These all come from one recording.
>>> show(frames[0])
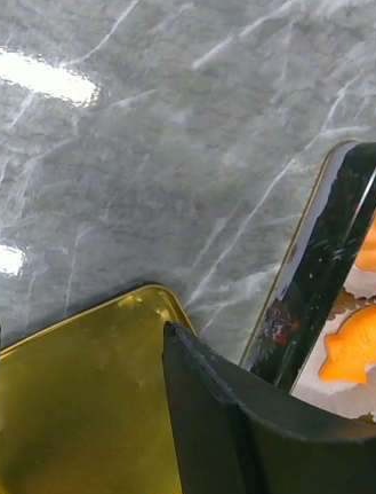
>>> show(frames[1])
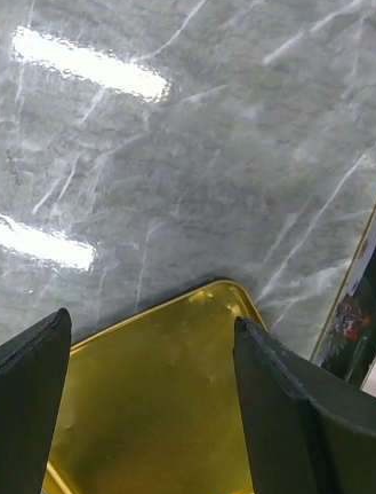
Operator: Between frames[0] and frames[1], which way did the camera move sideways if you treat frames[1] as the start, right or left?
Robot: right
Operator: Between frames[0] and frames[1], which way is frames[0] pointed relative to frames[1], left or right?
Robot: right
